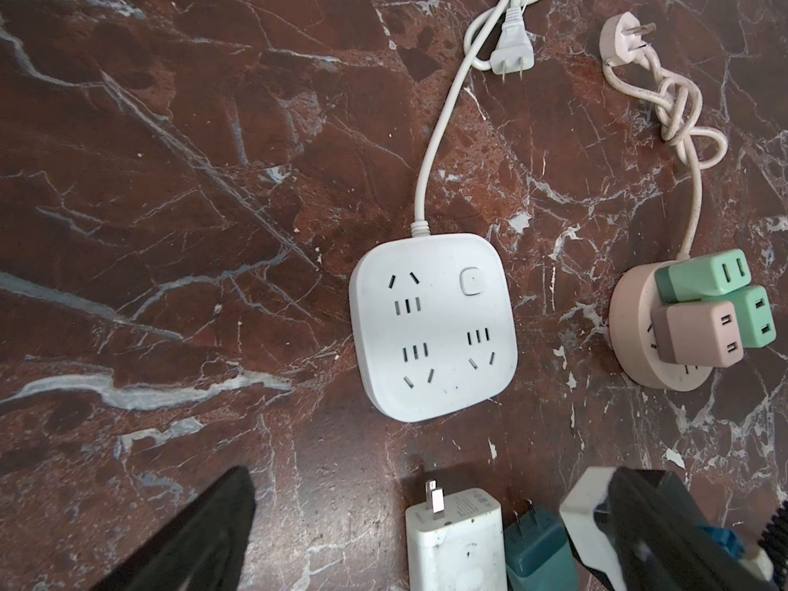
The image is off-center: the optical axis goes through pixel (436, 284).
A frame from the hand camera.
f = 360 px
- In mm, what are the coordinates of the white charger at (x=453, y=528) in a camera-aligned frame (x right, y down, z forward) whose origin is the gripper's fingertip point?
= (11, 76, 106)
- What translation vector, in mm, points from the camera to the teal plug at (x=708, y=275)? Axes: x right, y down, z forward.
= (192, -7, 251)
- What are the components, in mm, of the vector that starts at the fingertips and ends at the white square power strip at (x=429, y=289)? Use camera axes x right, y down, z forward.
= (-3, -49, 116)
